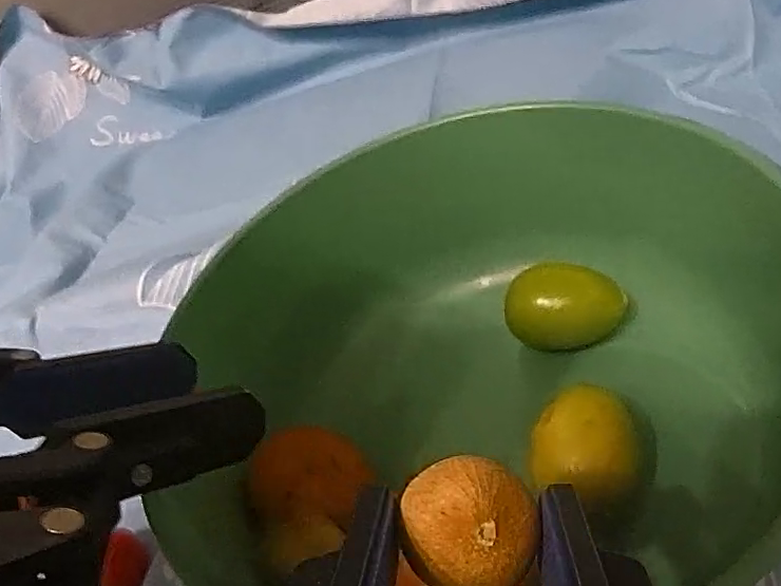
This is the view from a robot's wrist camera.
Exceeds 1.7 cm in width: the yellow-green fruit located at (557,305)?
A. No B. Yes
B
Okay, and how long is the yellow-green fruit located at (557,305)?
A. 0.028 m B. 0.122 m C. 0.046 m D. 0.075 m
C
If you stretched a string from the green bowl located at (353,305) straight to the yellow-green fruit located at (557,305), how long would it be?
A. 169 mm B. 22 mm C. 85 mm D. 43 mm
C
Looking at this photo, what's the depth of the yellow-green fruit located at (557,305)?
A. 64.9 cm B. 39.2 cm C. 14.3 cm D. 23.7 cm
D
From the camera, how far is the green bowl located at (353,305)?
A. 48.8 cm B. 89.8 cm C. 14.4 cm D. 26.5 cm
D
